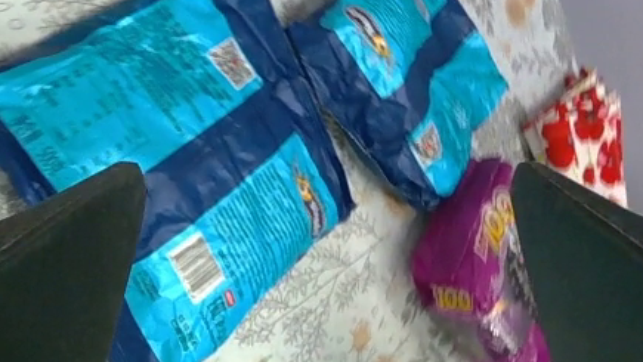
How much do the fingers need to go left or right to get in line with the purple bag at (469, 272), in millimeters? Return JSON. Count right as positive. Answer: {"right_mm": 97}
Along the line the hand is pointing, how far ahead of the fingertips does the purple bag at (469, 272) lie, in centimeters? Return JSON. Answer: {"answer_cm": 11.4}
